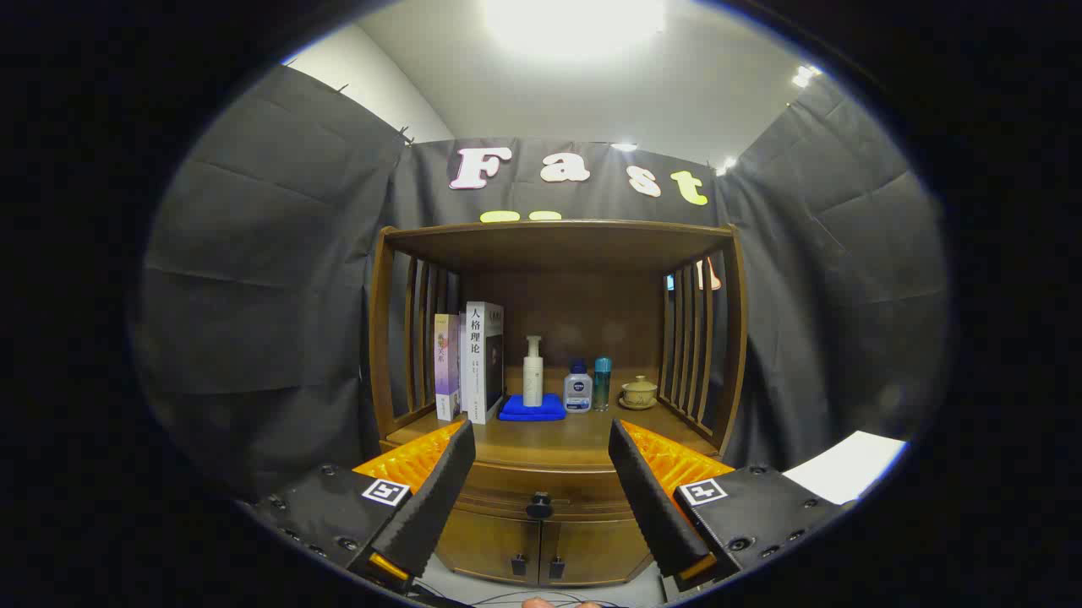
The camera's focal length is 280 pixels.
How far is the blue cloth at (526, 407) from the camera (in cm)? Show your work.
Physical size: about 12.2 cm
Edges: (502, 408), (562, 406)
Size in pixels = sqrt((562 - 502)^2 + (408 - 406)^2) = 60 px
Distance from the camera = focal length * physical size / size in pixels = 280 * 12.2 / 60 = 56.9 cm
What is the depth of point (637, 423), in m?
0.489
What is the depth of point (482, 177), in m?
1.125
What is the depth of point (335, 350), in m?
0.727
